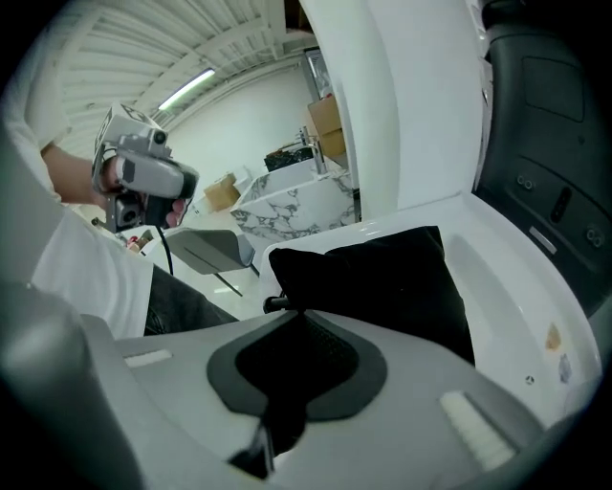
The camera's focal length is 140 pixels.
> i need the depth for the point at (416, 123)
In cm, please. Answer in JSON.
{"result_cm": 15.7}
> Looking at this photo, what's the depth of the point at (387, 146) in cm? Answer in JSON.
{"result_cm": 21.8}
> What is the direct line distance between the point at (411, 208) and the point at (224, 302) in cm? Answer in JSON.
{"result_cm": 163.0}
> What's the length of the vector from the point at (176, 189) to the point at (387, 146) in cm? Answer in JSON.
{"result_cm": 31.9}
